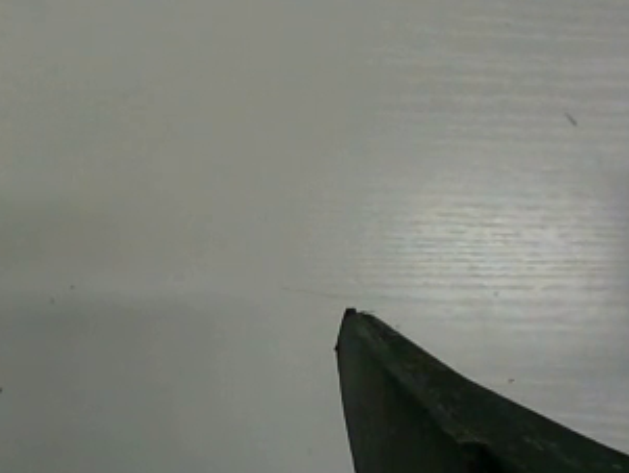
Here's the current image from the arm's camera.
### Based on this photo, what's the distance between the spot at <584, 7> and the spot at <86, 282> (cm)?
18.1

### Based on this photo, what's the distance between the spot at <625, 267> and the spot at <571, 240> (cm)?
1.8

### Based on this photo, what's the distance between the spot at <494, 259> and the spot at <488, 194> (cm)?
2.0

